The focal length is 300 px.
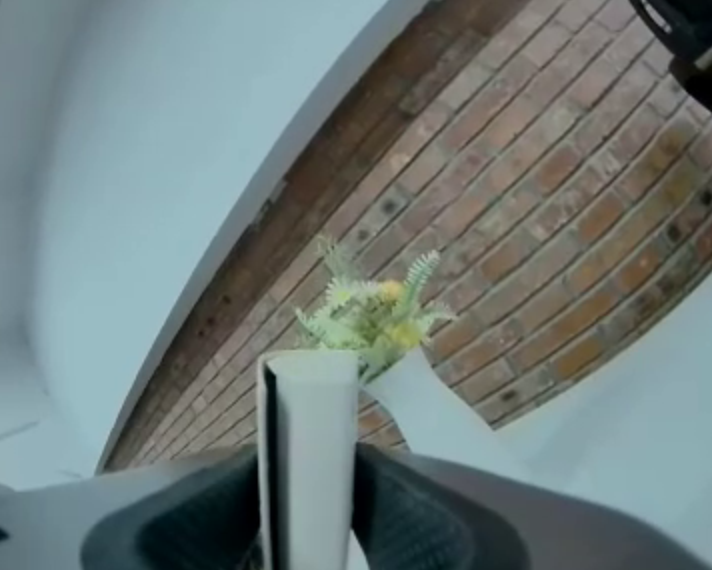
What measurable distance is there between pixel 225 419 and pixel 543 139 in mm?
1227

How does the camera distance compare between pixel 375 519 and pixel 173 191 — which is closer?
pixel 375 519

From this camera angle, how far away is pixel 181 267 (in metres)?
0.76

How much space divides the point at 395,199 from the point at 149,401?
57.29 inches

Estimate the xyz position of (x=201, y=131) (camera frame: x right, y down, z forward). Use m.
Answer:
(-0.382, -0.400, 0.660)

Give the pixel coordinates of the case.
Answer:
[309,409]

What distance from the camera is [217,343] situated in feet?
3.06

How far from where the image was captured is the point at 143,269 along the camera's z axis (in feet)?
2.76

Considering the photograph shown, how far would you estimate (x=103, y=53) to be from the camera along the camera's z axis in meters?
0.82

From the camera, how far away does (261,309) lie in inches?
32.77

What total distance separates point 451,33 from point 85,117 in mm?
1453

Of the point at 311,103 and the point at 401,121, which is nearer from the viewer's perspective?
the point at 311,103

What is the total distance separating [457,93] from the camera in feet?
1.84

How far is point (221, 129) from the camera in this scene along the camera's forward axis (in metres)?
0.63

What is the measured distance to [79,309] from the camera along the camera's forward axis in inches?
45.76

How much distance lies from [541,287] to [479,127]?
0.33m

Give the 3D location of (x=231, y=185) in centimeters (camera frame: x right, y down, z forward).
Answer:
(-28.5, -23.7, 64.5)

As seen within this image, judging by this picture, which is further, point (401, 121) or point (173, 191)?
point (173, 191)
